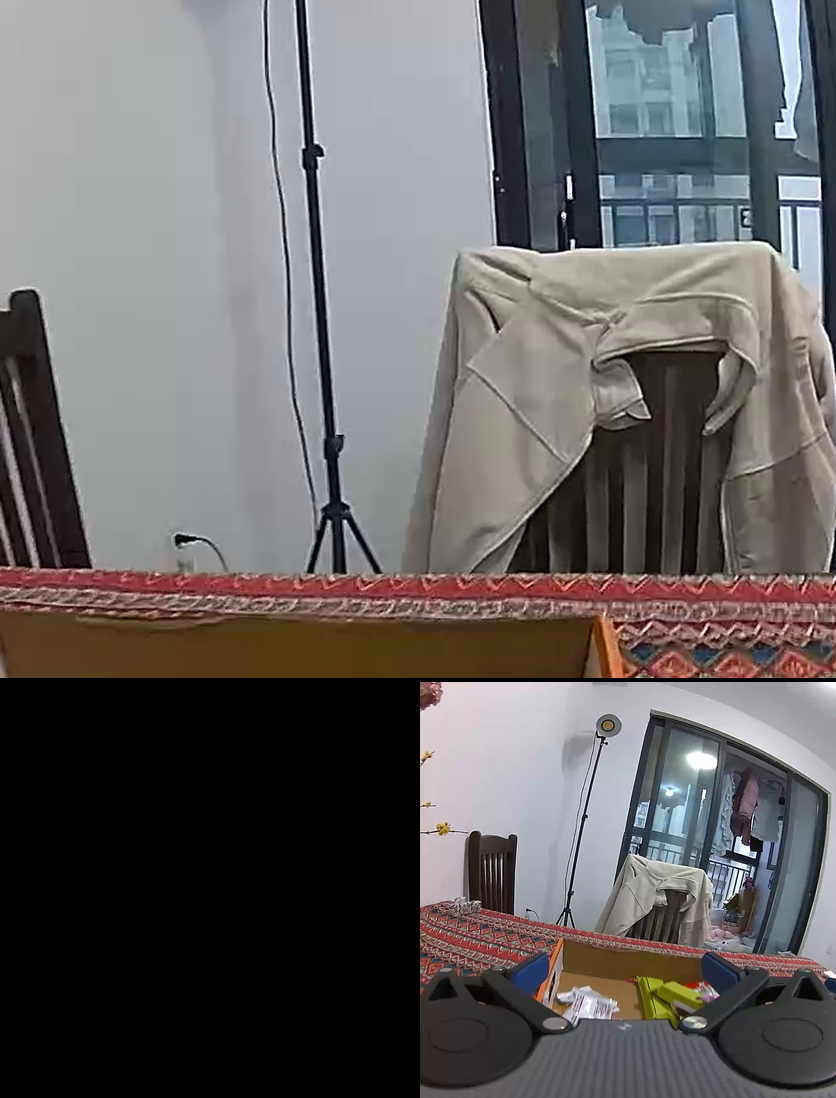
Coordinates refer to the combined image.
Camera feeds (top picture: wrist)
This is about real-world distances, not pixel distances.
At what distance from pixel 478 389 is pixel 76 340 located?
0.646 meters

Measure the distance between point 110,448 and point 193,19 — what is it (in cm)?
97.1

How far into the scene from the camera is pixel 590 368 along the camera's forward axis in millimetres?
1166

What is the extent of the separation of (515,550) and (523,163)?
3.456 ft

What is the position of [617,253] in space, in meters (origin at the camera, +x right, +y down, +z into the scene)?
(0.258, -0.115, 1.187)

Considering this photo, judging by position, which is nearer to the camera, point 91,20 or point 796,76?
point 91,20

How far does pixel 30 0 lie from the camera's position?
1.279 m

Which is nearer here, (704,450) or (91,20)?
(704,450)

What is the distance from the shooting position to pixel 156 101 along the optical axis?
1.700 metres

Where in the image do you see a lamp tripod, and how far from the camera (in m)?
(317, 266), 1.788 m

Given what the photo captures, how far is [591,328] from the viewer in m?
1.165

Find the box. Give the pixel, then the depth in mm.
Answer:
[276,656], 427 mm

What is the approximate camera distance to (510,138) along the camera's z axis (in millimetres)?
2002

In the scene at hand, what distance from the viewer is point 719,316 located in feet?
3.648

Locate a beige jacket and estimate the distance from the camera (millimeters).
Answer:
[623,394], 1154 millimeters

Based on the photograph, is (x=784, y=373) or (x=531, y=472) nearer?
(x=784, y=373)

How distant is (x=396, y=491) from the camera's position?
1891 millimetres

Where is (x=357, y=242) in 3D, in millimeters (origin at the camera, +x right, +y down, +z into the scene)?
(-120, -195, 1858)

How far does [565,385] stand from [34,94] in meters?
0.890

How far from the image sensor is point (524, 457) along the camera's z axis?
117.1cm
